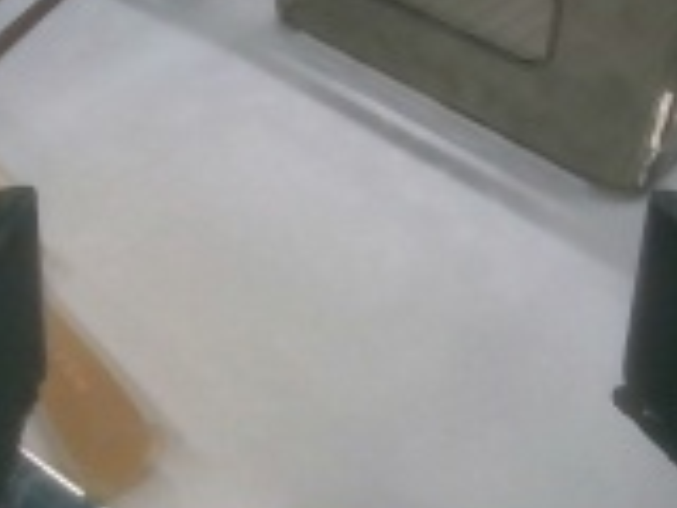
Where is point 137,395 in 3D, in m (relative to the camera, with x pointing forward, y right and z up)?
(0.225, -0.050, -0.035)

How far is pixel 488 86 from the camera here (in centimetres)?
28.3

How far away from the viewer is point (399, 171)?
0.931ft

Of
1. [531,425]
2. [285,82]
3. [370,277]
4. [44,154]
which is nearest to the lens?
[531,425]

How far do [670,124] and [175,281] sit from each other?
0.142 meters

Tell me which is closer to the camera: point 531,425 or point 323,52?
point 531,425

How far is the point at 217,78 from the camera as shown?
317 millimetres

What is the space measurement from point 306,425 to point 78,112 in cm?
14.4

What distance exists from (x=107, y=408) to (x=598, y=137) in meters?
0.154

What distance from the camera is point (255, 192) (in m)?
0.276

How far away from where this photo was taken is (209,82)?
314 millimetres

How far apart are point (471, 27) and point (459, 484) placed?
141 millimetres

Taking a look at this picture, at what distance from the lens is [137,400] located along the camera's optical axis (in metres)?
0.224

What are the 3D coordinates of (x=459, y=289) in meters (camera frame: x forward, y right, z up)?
(0.251, 0.031, -0.009)

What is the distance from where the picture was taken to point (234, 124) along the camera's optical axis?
298 mm

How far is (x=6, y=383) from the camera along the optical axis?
8.8 cm

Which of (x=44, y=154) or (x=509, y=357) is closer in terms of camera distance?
(x=509, y=357)

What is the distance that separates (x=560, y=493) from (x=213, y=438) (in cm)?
7.8

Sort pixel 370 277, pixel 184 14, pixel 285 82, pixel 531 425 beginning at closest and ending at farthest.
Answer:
pixel 531 425, pixel 370 277, pixel 285 82, pixel 184 14

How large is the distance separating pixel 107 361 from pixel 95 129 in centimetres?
9.6

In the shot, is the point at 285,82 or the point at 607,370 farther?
the point at 285,82

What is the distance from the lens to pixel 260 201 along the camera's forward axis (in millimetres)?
274

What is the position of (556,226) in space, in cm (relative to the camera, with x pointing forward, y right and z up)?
(26.8, 6.1, 0.8)
